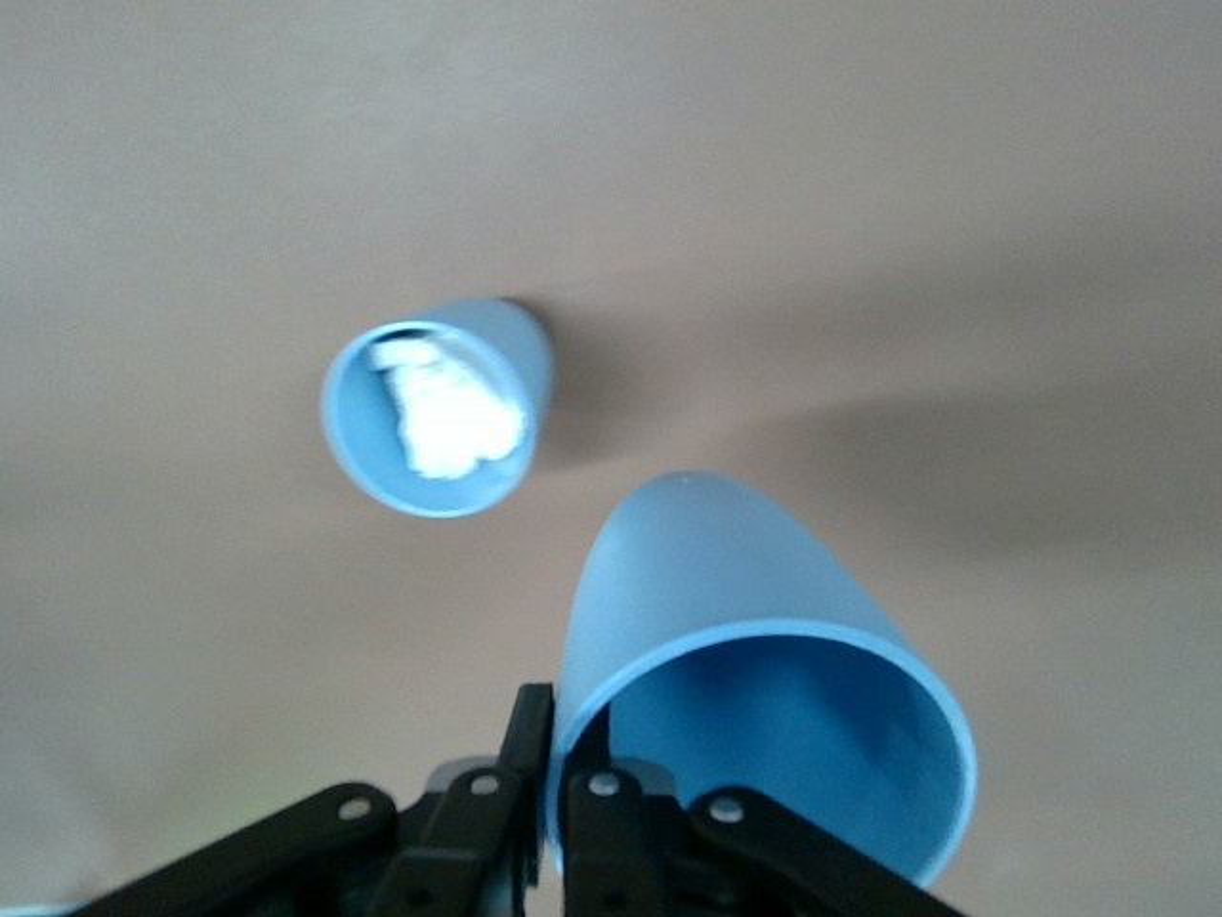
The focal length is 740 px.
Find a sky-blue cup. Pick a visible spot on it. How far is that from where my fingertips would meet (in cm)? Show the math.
Where the fingertips would meet: pixel (567, 730), depth ≈ 16.4 cm
Sky-blue cup: pixel (764, 669), depth ≈ 20.7 cm
Forward = object depth − fingertip depth = 20.7 − 16.4 = 4.3 cm
Right of the fingertips ≈ 5.3 cm
Down from the fingertips ≈ -0.1 cm
Straight-line distance = √(forward² + right² + down²) = √(4.3² + 5.3² + (-0.1)²) = 6.8 cm
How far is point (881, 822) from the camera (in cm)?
14.8
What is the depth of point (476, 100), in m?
0.326
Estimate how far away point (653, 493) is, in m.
0.215
